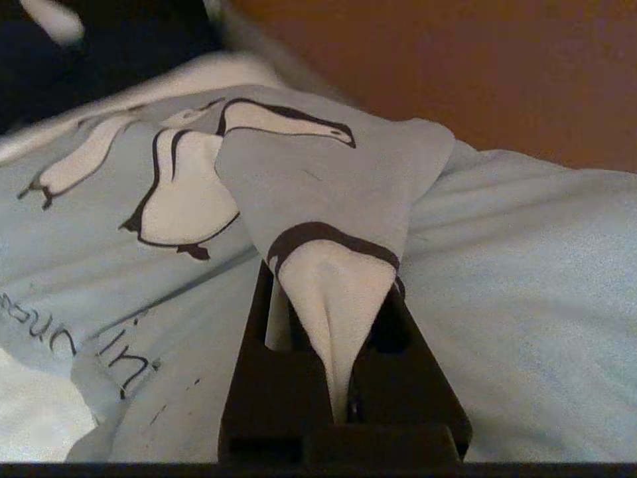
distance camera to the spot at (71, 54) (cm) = 69
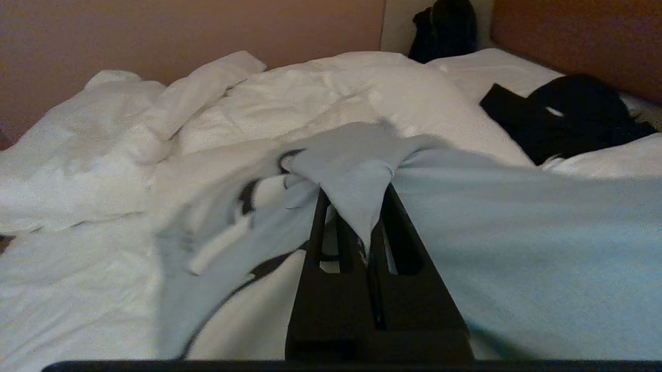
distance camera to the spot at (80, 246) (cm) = 92
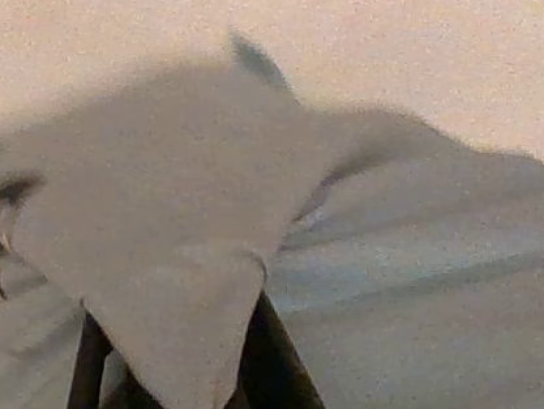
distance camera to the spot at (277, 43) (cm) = 62
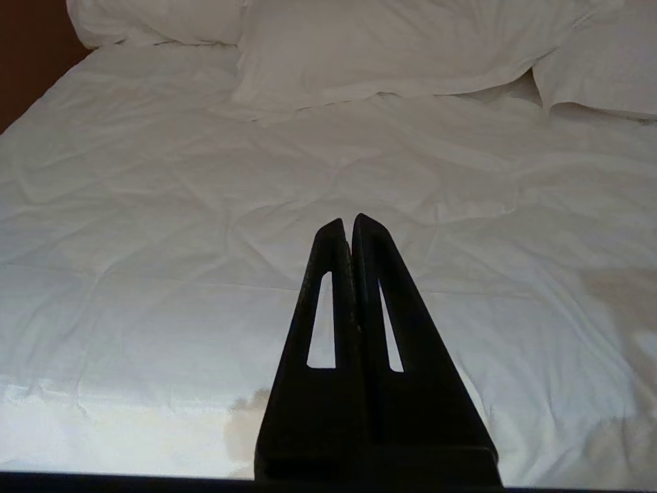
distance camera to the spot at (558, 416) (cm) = 47
